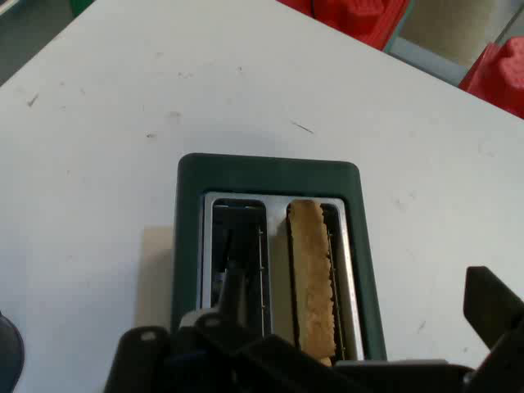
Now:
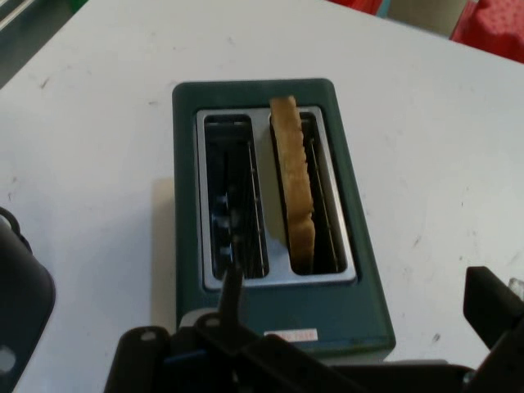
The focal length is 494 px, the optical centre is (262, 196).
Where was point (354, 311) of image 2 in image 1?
out of view
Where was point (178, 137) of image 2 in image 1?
[181, 223]
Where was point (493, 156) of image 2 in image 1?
[507, 233]
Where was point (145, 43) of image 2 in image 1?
[148, 65]
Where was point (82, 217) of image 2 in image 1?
[61, 265]
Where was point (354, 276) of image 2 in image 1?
out of view
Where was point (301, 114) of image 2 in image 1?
[322, 205]
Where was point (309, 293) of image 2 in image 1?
out of view
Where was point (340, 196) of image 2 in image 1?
[358, 315]
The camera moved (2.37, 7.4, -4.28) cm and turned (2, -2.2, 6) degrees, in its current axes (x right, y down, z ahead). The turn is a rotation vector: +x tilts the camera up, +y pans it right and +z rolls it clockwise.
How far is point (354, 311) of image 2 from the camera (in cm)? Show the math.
Match in image 1: out of view, so can't triangulate
Depth by eye ~ 28.8 cm
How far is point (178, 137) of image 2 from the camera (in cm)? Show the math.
Match in image 1: (181, 223)
Lens distortion: small
Without the rotation = (181, 223) rotated by (-2, 2.2, -6) degrees = (204, 247)
Disparity in y = 247 - 137 = 110 px
Pixels from centre = 247 - 196 = 51 px
Depth = (focal length * move down - pixels from centre * move ahead) / disparity = (494 * 7.4 - 51 * (-4.28)) / 110 = (3655.6 - (-218.28)) / 110 = 3873.88 / 110 = 35.2 cm
